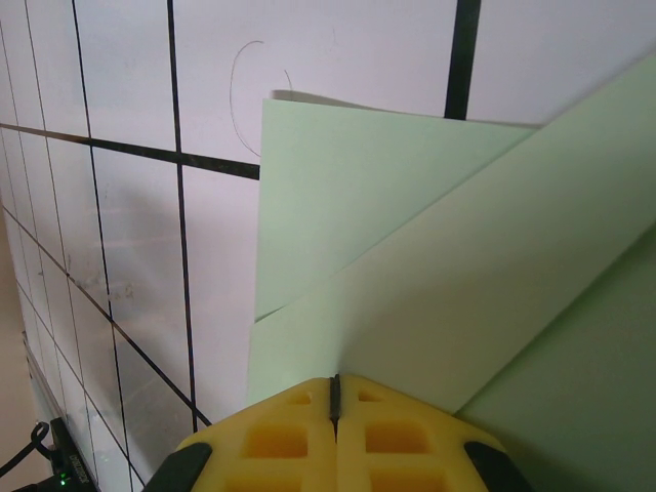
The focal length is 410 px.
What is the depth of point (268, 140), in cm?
10.0
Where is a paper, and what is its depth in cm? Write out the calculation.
Location: (443, 301)
Endpoints: (435, 204), (529, 341)
Apparent size = √((529 − 435)² + (341 − 204)²) = 166 px
Physical size ≈ 2.7 cm
Distance = focal length × physical size / apparent size = 410 × 2.7 / 166 = 6.7 cm
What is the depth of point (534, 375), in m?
0.064
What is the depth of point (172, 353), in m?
0.171
